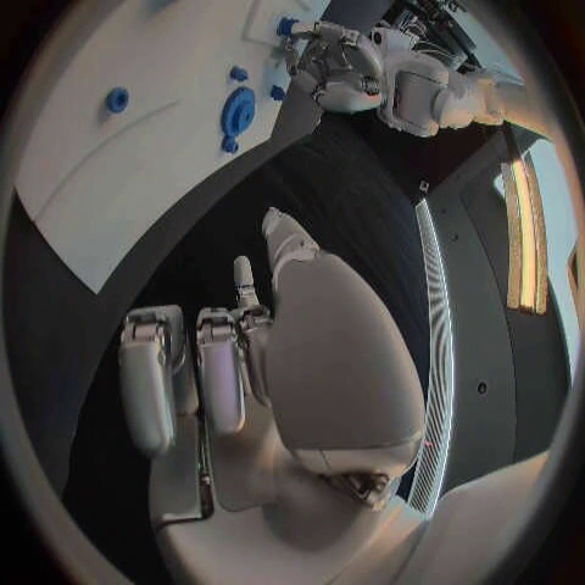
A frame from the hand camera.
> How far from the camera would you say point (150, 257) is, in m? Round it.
0.20
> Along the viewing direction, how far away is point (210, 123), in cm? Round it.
15
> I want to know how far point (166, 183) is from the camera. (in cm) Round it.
15
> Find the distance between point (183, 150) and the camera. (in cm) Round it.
14
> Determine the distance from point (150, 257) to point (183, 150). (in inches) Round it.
5
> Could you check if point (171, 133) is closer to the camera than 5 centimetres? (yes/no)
No.
